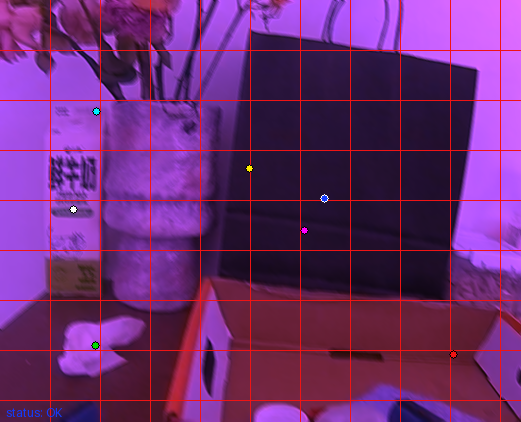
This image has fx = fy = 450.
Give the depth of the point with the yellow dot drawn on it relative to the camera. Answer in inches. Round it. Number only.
19
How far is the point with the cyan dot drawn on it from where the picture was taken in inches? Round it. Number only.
21
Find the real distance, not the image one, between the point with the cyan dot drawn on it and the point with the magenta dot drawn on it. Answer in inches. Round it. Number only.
11
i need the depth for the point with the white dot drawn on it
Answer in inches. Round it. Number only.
20
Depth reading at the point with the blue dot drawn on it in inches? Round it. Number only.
19
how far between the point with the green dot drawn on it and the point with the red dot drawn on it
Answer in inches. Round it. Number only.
15
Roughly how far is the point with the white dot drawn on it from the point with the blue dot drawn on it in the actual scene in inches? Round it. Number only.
12
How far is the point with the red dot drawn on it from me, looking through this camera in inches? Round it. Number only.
18
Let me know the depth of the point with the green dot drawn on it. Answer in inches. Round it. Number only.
15
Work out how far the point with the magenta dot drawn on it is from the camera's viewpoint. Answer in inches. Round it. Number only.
19
